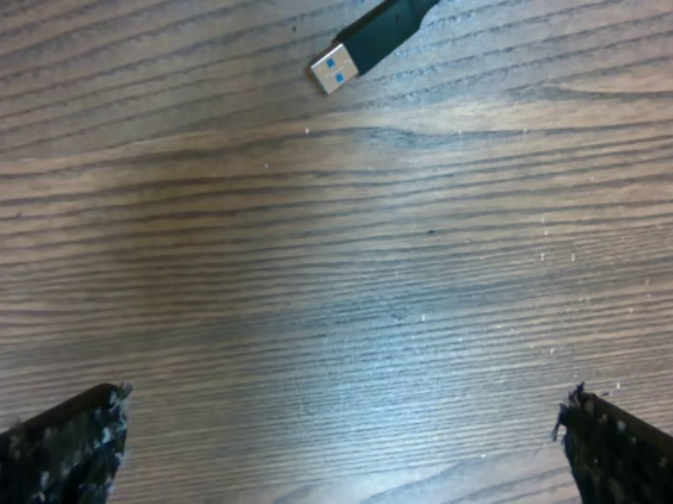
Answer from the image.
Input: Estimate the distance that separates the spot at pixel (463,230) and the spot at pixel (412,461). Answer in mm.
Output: About 114 mm
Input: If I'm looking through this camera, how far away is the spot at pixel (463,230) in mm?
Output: About 176 mm
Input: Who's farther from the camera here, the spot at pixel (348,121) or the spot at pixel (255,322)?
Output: The spot at pixel (255,322)
